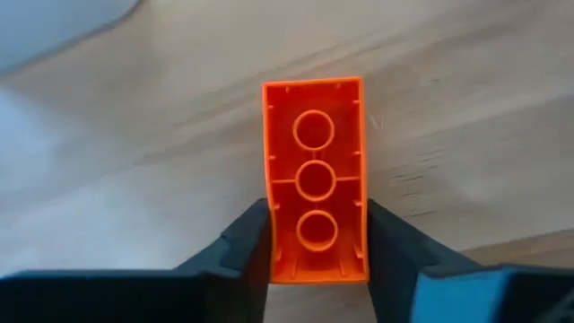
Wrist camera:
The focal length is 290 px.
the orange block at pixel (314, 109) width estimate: 3.2 cm
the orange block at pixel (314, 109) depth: 9.8 cm
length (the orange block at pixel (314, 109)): 6.4 cm
